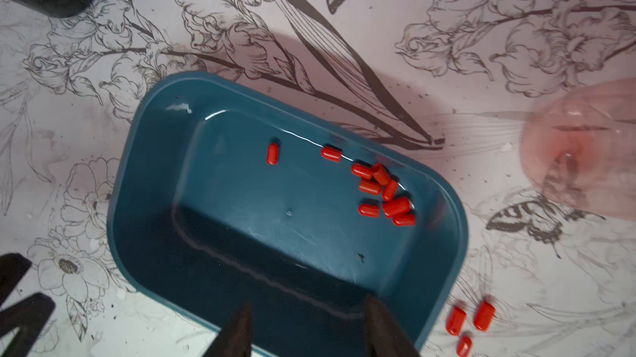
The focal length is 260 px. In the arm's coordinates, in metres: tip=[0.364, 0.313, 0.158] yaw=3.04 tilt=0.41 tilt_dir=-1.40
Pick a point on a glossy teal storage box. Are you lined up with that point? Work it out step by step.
Glossy teal storage box: pixel (231, 229)
Where the gripper would land: (329, 217)
Offset right in the image: about -0.095 m
Offset up in the image: about -0.015 m
Image right, in the arm's axes = (cos(yaw), sin(yaw)) = (cos(3.04), sin(3.04)) = (-0.995, 0.101)
Image up, in the arm's axes = (-sin(yaw), cos(yaw)) = (-0.101, -0.995)
Move = offset right * image right + offset up * image up = -0.095 * (-0.995, 0.101) + (-0.015) * (-0.101, -0.995) = (0.096, 0.005) m
New position = tip + move = (0.364, 0.313) + (0.096, 0.005) = (0.460, 0.318) m
Distance to move = sqrt(0.096^2 + 0.005^2) = 0.096 m
Lined up (within 0.02 m)? 0.096 >= 0.02, so no
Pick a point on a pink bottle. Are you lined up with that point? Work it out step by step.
Pink bottle: pixel (600, 144)
Where the gripper would land: (329, 217)
Offset right in the image: about 0.223 m
Offset up in the image: about 0.064 m
Image right, in the arm's axes = (cos(yaw), sin(yaw)) = (cos(3.04), sin(3.04)) = (-0.995, 0.101)
Image up, in the arm's axes = (-sin(yaw), cos(yaw)) = (-0.101, -0.995)
Move = offset right * image right + offset up * image up = 0.223 * (-0.995, 0.101) + 0.064 * (-0.101, -0.995) = (-0.228, -0.041) m
New position = tip + move = (0.364, 0.313) + (-0.228, -0.041) = (0.136, 0.272) m
Distance to move = sqrt((-0.228)^2 + (-0.041)^2) = 0.232 m
Lined up (within 0.02 m)? 0.232 >= 0.02, so no
